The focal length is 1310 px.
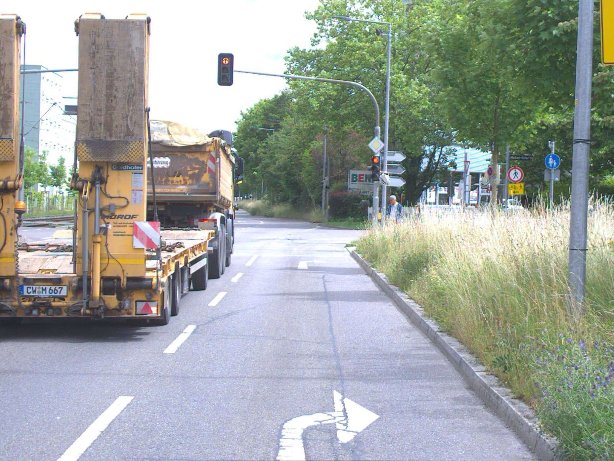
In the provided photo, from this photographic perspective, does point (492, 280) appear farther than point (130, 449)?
Yes

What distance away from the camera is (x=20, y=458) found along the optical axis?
7.89m

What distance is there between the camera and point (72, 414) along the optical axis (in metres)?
9.46

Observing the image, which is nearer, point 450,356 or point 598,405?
point 598,405

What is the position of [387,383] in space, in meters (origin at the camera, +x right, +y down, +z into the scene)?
(0.69, 1.30, 11.25)

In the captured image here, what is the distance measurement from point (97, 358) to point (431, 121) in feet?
208

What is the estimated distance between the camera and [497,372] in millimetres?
10622

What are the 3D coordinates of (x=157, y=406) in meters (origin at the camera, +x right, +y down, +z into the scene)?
(-1.14, 1.34, 10.10)

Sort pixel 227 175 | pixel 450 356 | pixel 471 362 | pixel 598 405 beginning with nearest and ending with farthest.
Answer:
1. pixel 598 405
2. pixel 471 362
3. pixel 450 356
4. pixel 227 175

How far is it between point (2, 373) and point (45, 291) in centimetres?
252

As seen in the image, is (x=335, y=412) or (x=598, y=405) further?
(x=335, y=412)

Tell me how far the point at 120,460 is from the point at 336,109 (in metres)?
70.4

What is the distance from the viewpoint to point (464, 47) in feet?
98.8

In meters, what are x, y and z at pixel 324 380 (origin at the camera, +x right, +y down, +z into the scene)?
(0.16, 1.29, 11.45)

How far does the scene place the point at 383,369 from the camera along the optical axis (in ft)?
40.3

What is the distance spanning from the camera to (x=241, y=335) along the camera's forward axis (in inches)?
599

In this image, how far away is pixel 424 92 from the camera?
73400 mm

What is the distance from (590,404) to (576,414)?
49 centimetres

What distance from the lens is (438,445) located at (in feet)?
27.7

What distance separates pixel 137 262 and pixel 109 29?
2.46 metres

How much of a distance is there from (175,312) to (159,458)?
25.9 feet

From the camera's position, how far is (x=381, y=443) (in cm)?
854

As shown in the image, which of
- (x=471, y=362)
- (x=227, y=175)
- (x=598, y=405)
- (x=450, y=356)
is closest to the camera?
(x=598, y=405)
